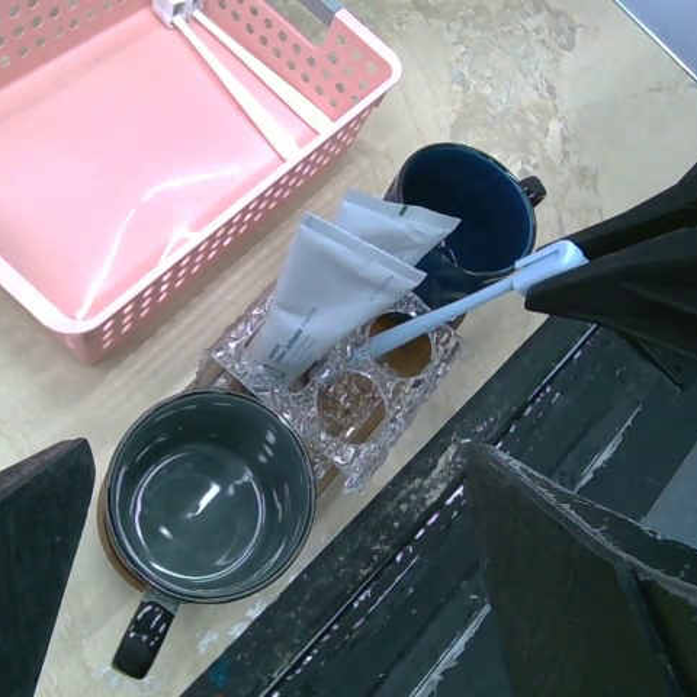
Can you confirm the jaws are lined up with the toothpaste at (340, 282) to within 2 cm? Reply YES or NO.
NO
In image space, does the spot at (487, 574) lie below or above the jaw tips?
below
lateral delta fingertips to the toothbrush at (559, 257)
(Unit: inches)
right: 4.2 in
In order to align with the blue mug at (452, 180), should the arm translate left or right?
right
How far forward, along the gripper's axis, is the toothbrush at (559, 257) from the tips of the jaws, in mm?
111 mm
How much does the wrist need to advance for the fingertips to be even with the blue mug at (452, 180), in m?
0.261 m
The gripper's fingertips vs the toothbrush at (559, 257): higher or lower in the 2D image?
lower
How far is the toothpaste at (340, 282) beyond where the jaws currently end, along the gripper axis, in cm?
10.2 cm
